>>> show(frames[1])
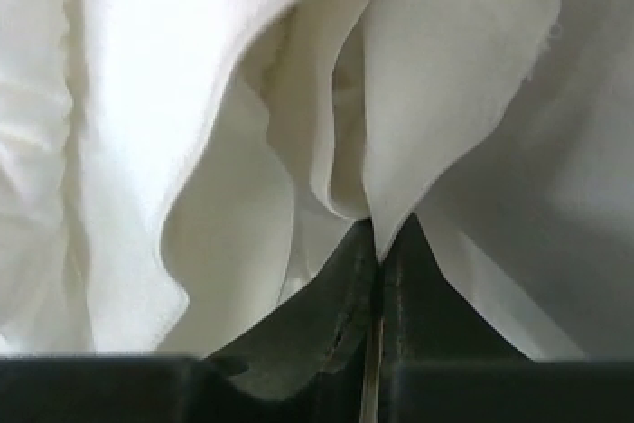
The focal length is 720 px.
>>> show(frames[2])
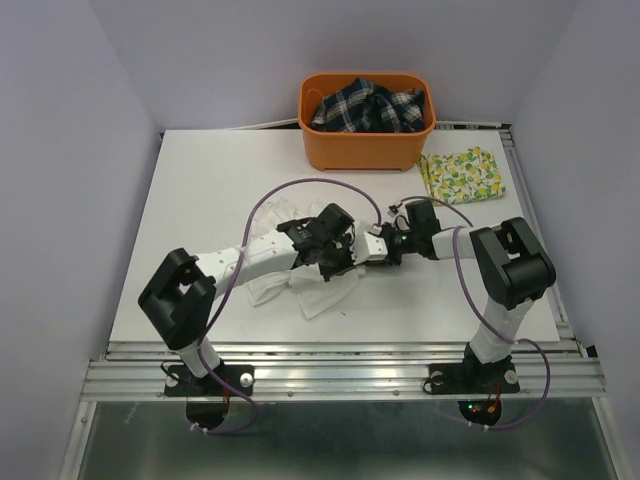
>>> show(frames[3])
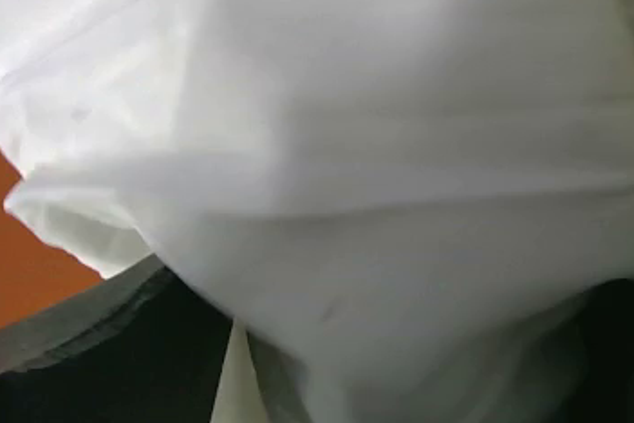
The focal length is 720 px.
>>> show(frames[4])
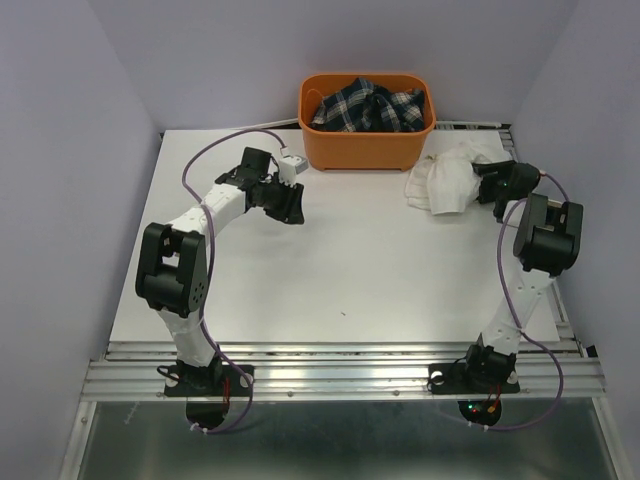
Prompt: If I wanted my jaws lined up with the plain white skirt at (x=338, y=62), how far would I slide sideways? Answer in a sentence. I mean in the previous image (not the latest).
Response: My estimate is 0.4 centimeters to the left.

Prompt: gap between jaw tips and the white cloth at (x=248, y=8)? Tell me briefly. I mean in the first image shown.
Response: About 6.9 centimeters straight-line.

